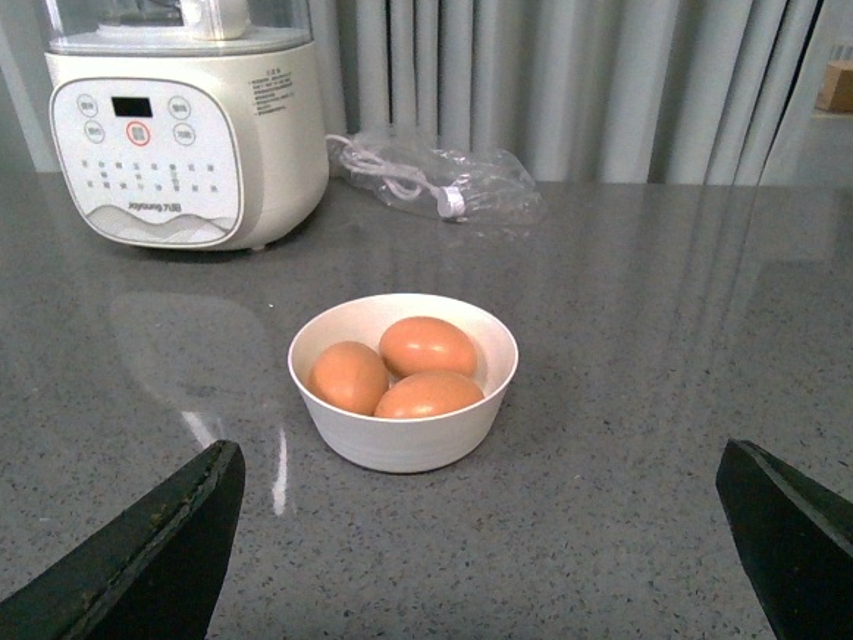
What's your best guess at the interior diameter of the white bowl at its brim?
10.6 cm
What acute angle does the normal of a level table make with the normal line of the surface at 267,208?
83°
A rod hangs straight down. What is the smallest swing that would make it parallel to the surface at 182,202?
2°
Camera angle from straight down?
59°
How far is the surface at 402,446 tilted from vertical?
14°
